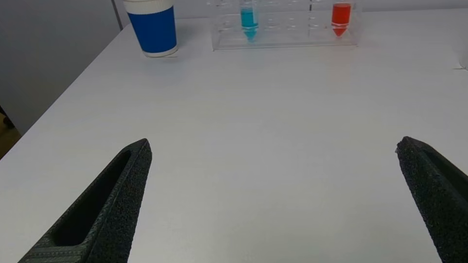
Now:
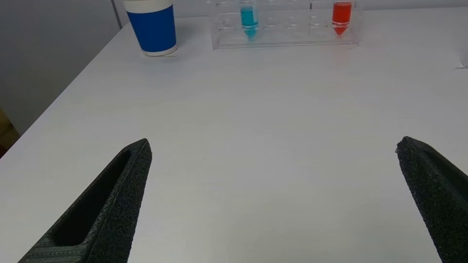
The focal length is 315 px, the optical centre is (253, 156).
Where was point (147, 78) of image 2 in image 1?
[148, 78]
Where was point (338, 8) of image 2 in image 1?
[337, 9]
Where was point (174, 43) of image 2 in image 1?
[174, 44]
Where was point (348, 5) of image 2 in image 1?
[347, 6]
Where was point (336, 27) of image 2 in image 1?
[335, 29]
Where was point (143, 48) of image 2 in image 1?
[143, 49]
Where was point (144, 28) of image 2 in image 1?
[145, 29]
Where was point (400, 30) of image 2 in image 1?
[399, 32]
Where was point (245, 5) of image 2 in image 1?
[245, 6]
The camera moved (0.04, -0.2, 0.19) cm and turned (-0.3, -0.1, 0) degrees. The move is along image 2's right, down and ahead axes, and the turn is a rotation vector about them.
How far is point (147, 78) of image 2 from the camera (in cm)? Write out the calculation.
Same point in image 1: (148, 78)
Lens distortion: small
Corrected for the turn = (148, 78) rotated by (0.3, 0.1, 0) degrees = (148, 76)
Shift in y = 76 - 78 = -2 px, too small to triangulate
Estimated depth ≈ 44.4 cm
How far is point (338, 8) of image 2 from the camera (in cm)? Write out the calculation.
Same point in image 1: (337, 9)
Lens distortion: small
Corrected for the turn = (337, 9) rotated by (0.3, 0.1, 0) degrees = (338, 7)
Shift in y = 7 - 8 = -1 px, too small to triangulate
Estimated depth ≈ 47.3 cm
